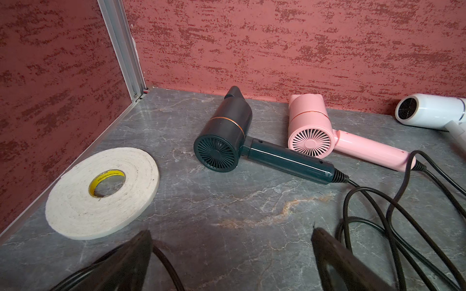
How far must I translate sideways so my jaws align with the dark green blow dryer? 0.011 metres left
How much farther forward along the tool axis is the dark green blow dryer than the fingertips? around 0.129 metres
